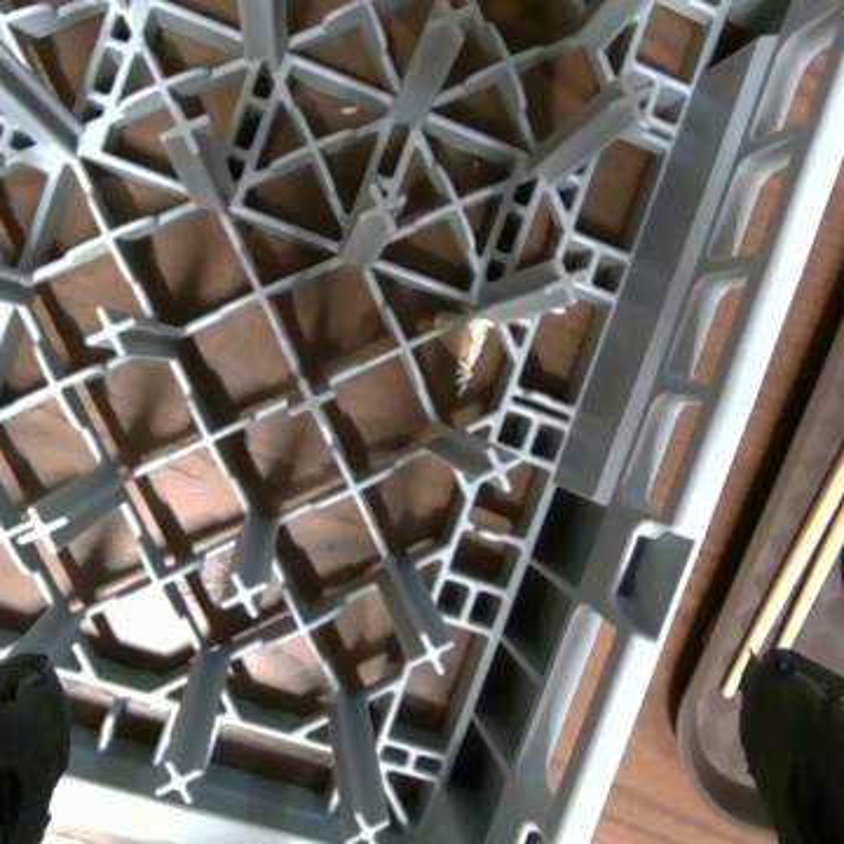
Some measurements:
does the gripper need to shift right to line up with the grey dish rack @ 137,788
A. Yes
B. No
B

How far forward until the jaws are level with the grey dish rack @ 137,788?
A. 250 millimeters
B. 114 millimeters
B

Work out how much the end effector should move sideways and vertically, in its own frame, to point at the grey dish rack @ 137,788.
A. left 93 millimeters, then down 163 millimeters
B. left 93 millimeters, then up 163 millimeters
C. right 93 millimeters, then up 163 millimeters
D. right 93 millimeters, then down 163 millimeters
A

